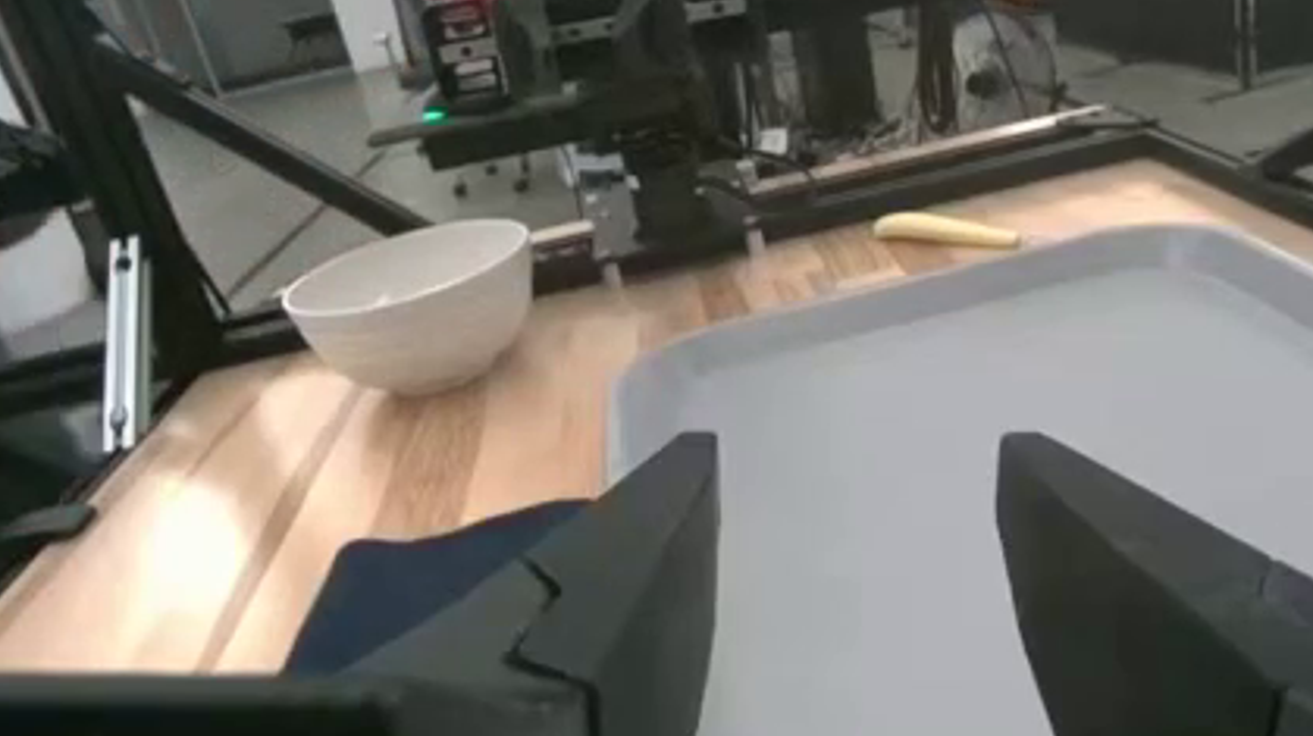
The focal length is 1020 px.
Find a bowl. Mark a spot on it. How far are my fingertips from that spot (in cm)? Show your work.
Where the fingertips would meet: at (865, 466), depth ≈ 10.9 cm
Bowl: at (408, 314), depth ≈ 57.4 cm
Forward = object depth - fingertip depth = 57.4 - 10.9 = 46.5 cm
Right of the fingertips ≈ -21.3 cm
Down from the fingertips ≈ -0.7 cm
Straight-line distance = sqrt(forward^2 + right^2 + down^2) = sqrt(46.5^2 + (-21.3)^2 + (-0.7)^2) = 51.2 cm
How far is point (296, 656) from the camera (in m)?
0.385
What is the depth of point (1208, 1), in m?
3.644
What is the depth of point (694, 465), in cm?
9.4
